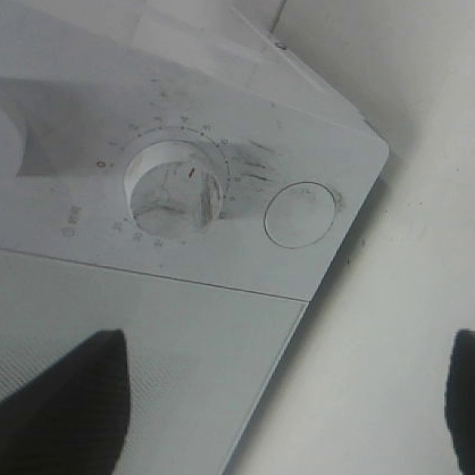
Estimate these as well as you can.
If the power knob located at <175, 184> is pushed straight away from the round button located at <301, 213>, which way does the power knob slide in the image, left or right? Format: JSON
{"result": "left"}
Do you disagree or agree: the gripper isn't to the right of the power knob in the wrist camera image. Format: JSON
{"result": "disagree"}
